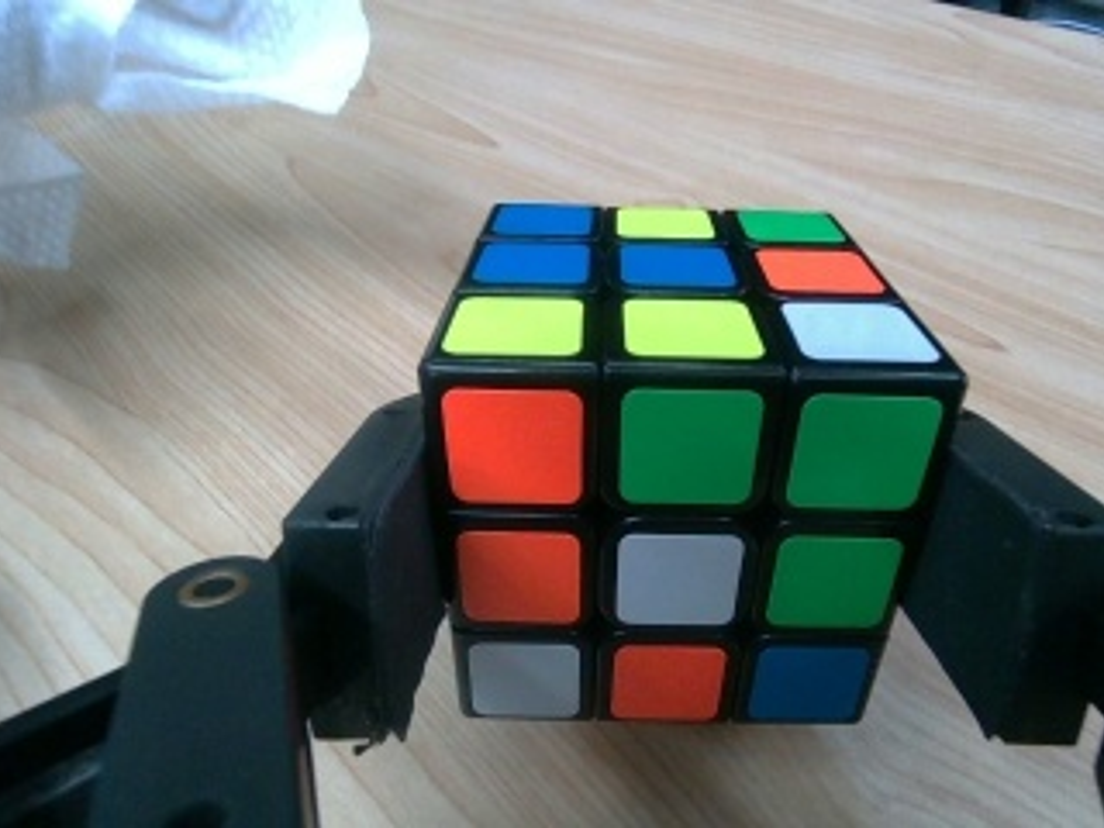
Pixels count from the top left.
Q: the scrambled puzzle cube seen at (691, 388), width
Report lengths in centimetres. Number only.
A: 5.4
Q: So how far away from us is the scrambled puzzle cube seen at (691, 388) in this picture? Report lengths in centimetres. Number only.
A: 7.3
